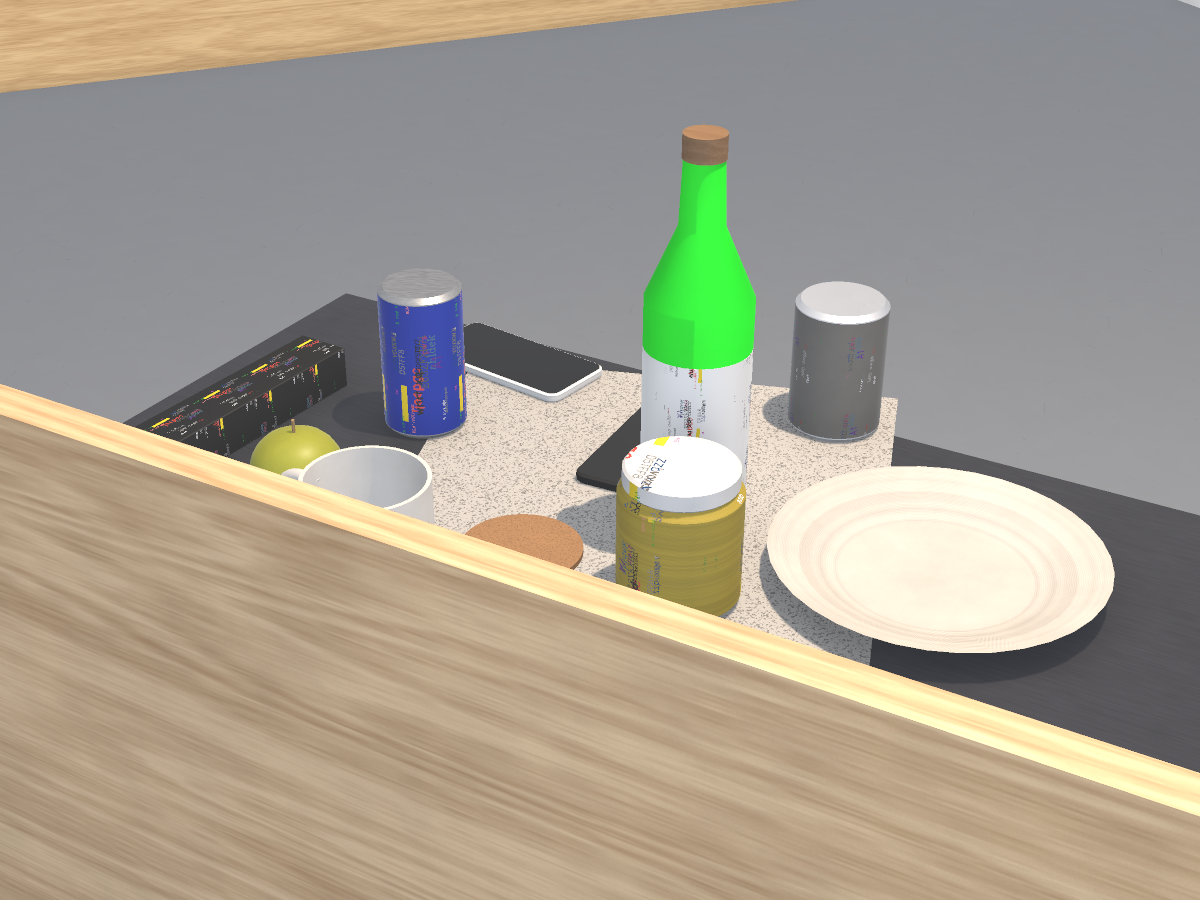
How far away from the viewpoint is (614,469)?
51.11 inches

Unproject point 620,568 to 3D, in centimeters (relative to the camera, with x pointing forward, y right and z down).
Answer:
(113.7, 1.4, 7.9)

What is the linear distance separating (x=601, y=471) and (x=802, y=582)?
0.696 feet

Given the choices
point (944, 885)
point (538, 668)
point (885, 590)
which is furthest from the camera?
point (885, 590)

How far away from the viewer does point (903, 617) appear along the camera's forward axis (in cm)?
113.7

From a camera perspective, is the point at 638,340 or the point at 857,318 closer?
the point at 857,318

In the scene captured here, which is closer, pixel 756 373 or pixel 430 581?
pixel 430 581

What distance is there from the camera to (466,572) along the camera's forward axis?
0.617 m

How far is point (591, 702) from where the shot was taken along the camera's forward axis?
61.4cm

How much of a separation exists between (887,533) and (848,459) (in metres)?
0.115

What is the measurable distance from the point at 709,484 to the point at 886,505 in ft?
0.698

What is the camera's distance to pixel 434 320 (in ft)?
4.277

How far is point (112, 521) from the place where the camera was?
0.712 meters

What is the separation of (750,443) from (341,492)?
0.351m

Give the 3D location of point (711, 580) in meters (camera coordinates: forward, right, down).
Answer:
(1.115, 0.073, 0.086)

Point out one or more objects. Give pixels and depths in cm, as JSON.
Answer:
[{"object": "phone", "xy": [525, 364], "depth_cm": 145.3}, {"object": "plate", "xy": [940, 559], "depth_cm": 119.9}]

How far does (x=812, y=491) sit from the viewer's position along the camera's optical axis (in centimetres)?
124.5

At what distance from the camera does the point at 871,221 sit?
3496 millimetres
